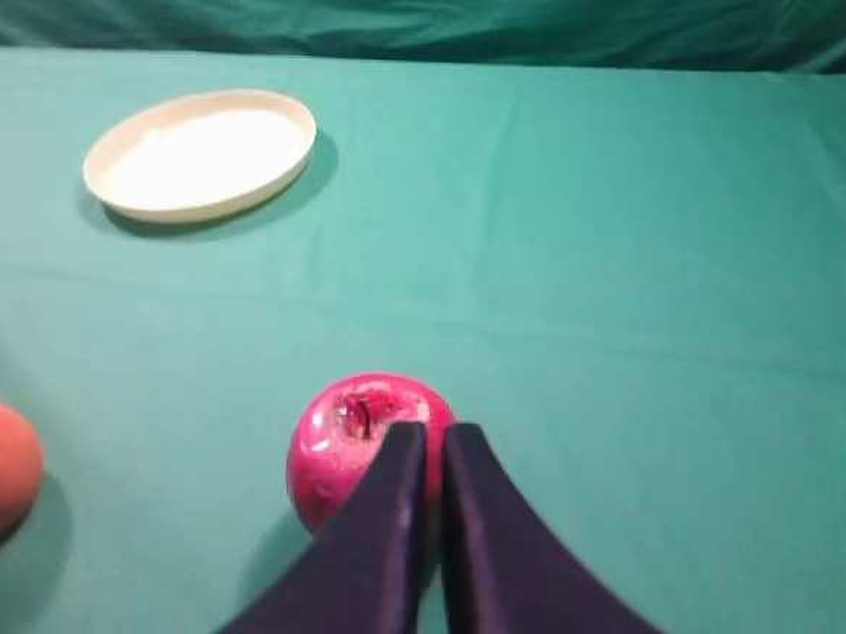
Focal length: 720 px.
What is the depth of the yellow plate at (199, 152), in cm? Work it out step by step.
True size ≈ 18.3 cm
Edge pixels: (84, 177), (316, 138)
Size in the image = √((316 − 84)² + (177 − 138)²) = 235 px
Depth = focal length × true size ÷ size in the image = 720 × 18.3 ÷ 235 = 56.1 cm
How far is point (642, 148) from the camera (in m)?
0.570
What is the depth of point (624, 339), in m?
0.421
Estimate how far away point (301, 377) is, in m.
0.419
